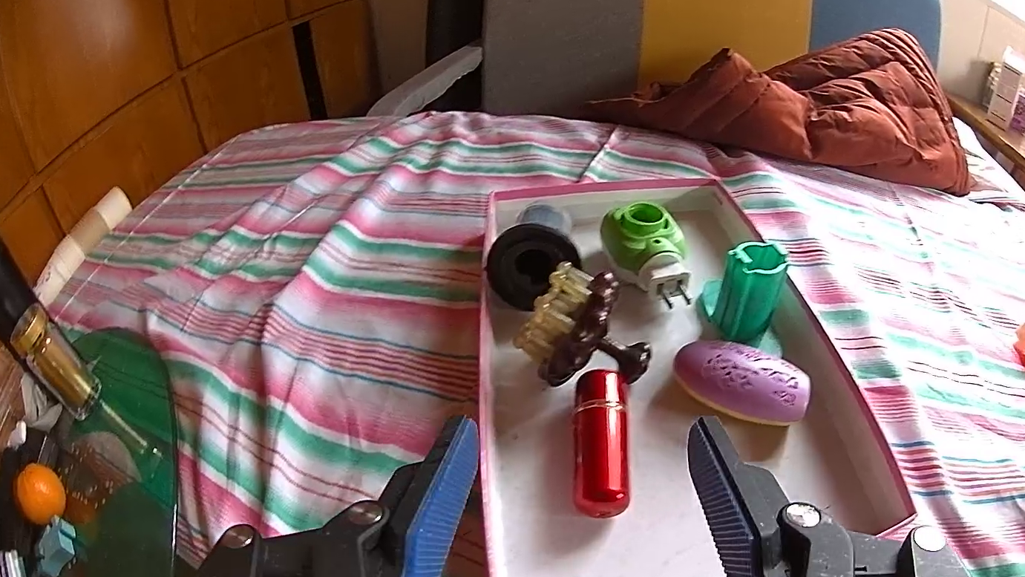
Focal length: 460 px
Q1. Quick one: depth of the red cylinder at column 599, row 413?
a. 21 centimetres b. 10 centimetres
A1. a.

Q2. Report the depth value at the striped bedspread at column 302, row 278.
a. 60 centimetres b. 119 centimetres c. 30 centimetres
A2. c.

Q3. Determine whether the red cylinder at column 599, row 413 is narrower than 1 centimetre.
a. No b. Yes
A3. a.

